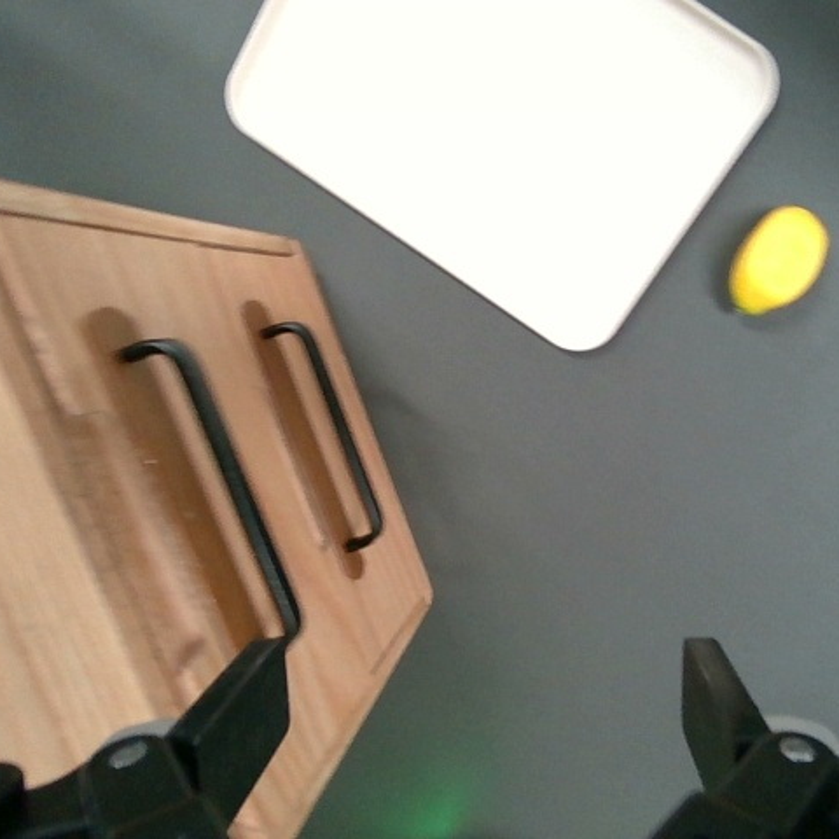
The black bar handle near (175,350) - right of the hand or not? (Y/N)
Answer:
N
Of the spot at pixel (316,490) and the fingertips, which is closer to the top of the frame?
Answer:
the spot at pixel (316,490)
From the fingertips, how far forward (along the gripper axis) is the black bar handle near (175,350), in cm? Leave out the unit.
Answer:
16.9
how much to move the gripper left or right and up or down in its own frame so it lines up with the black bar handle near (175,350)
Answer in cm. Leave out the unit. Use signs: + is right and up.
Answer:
-15.3, 6.5
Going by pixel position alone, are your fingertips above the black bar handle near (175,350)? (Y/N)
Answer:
N
